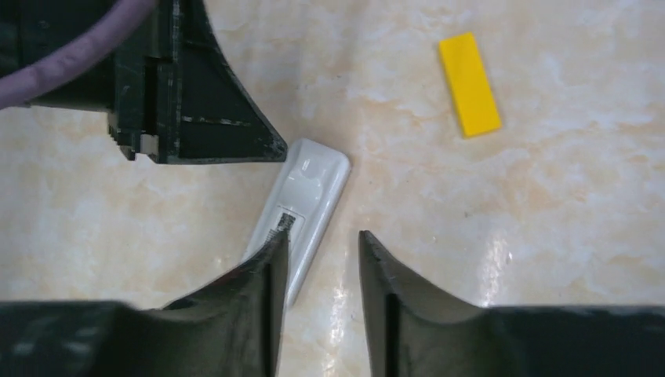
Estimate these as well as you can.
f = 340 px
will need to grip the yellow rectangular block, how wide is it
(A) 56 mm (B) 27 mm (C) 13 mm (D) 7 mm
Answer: (B) 27 mm
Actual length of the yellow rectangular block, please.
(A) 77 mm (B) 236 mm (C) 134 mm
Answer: (A) 77 mm
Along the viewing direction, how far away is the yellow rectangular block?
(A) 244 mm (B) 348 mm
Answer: (A) 244 mm
